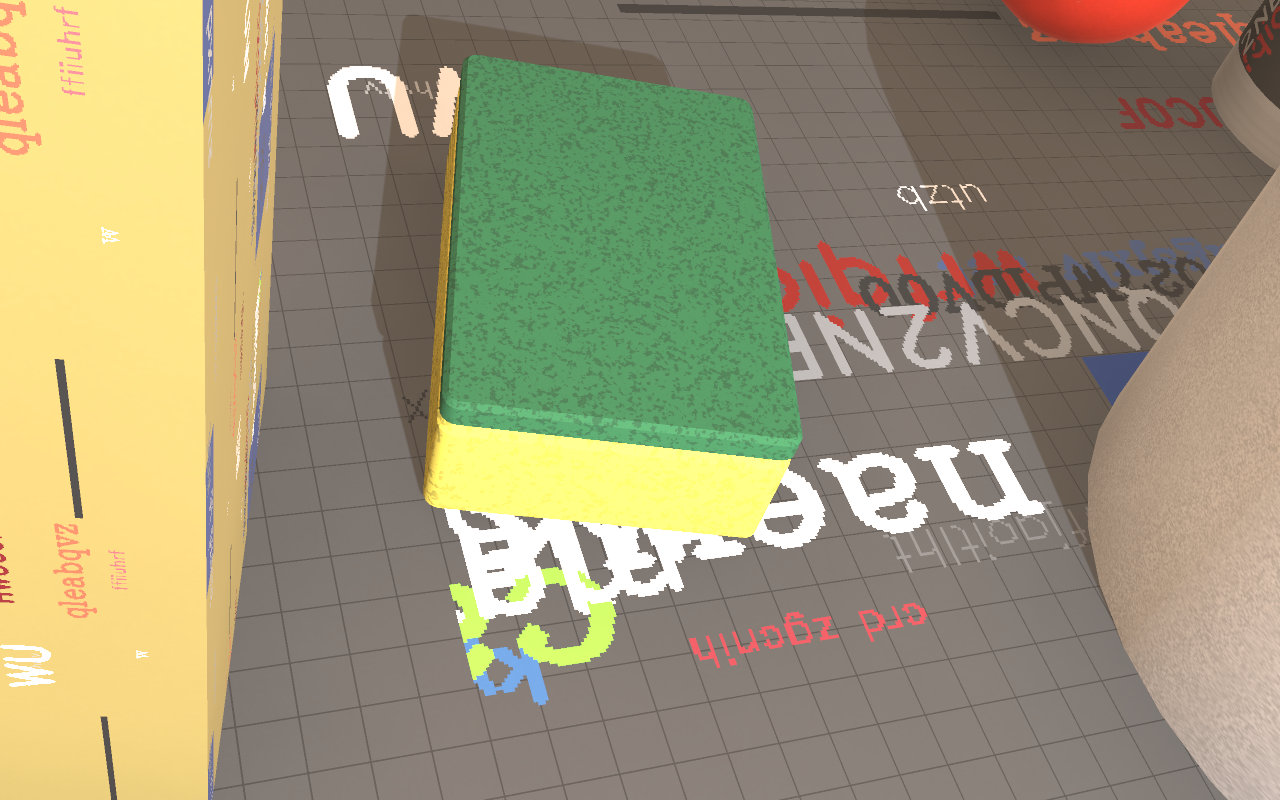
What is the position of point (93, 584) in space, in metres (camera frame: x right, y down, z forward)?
(-0.060, 0.020, 0.153)

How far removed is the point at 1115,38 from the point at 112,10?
1.145 ft

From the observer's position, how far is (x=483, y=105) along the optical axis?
0.281m

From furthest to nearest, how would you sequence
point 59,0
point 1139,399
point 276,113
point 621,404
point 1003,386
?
point 1003,386, point 1139,399, point 621,404, point 276,113, point 59,0

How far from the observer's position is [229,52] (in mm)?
123

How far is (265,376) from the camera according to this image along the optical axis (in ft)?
0.842

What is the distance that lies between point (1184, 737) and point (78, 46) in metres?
0.228

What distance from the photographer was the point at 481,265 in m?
0.251

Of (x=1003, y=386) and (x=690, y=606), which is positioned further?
(x=1003, y=386)

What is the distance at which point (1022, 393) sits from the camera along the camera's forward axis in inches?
12.15

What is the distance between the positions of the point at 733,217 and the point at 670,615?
81 mm

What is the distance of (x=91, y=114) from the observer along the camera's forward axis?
0.344ft

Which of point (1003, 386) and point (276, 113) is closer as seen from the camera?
point (276, 113)

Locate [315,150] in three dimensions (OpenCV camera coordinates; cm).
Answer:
(-7.2, -5.5, 30.7)

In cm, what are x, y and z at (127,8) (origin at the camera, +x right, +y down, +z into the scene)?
(-3.6, -2.8, 9.8)

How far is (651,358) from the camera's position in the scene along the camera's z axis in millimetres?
246

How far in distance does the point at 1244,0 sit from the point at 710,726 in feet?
1.129

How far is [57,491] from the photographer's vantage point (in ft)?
0.458

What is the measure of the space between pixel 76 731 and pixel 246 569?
5.9 cm

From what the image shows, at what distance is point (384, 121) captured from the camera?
31.8 centimetres

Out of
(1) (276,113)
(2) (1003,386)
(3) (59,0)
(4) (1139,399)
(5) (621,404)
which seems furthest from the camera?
(2) (1003,386)

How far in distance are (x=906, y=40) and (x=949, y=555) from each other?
0.179 m
